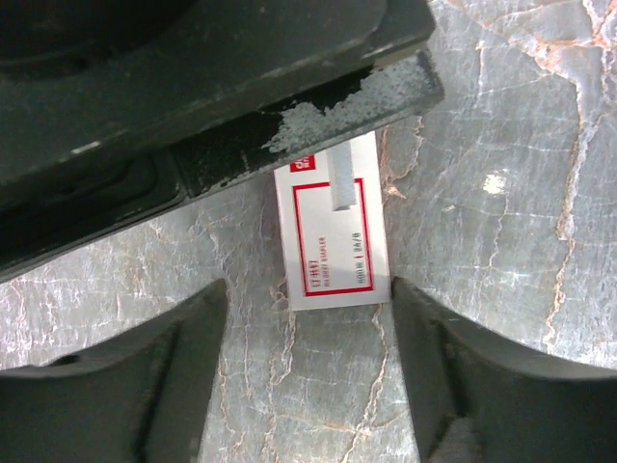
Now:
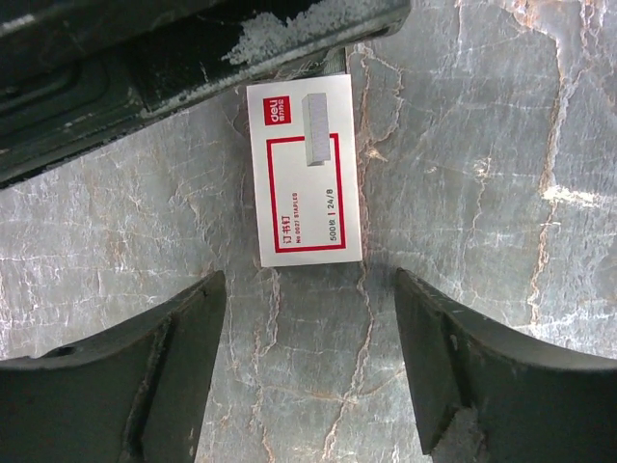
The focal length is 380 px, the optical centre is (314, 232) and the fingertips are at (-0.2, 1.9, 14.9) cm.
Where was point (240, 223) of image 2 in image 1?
[258, 254]
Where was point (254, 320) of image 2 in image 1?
[269, 350]
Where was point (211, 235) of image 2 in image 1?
[229, 265]
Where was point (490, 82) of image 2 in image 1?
[509, 124]
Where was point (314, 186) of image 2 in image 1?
[341, 230]
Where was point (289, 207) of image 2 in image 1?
[317, 252]
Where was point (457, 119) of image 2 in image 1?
[476, 158]
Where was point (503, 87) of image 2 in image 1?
[523, 129]
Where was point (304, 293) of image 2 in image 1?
[319, 325]
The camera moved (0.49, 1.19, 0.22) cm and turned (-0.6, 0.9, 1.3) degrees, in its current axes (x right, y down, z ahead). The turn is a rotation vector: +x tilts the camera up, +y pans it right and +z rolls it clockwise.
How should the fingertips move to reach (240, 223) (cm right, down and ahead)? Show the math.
Match in image 1: (258, 254)
Lens distortion: small
With the camera's turn undone = (258, 254) rotated by (0.6, -0.9, -1.3) degrees = (252, 251)
Parallax in y = 251 - 223 = 28 px
Pixels from centre = 251 - 232 = 19 px
Depth = (focal length · move down - pixels from centre · move ahead) / parallax = (380 · 1.19 - 19 · 0.22) / 28 = (452.2 - 4.18) / 28 = 448.02 / 28 = 16.0 cm
Right of the camera = (x - centre x) · depth / focal length = (240 - 314) · 16.0 / 380 = -3.1 cm
Down from the camera = (y - centre y) · depth / focal length = (223 - 232) · 16.0 / 380 = -0.4 cm
From the fingertips = (right, down, depth) - fingertips = (-3.1, -0.4, 16.0) - (-0.2, 1.9, 14.9) = (-2.9, -2.3, 1.1) cm
Between the fingers? no
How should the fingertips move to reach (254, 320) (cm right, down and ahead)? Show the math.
Match in image 1: (269, 350)
Lens distortion: small
With the camera's turn undone = (269, 350) rotated by (0.6, -0.9, -1.3) degrees = (266, 347)
Parallax in y = 347 - 320 = 27 px
Pixels from centre = 347 - 232 = 115 px
Depth = (focal length · move down - pixels from centre · move ahead) / parallax = (380 · 1.19 - 115 · 0.22) / 27 = (452.2 - 25.3) / 27 = 426.9 / 27 = 15.8 cm
Right of the camera = (x - centre x) · depth / focal length = (254 - 314) · 15.8 / 380 = -2.5 cm
Down from the camera = (y - centre y) · depth / focal length = (320 - 232) · 15.8 / 380 = 3.7 cm
From the fingertips = (right, down, depth) - fingertips = (-2.5, 3.7, 15.8) - (-0.2, 1.9, 14.9) = (-2.3, 1.8, 0.9) cm
Between the fingers? maybe
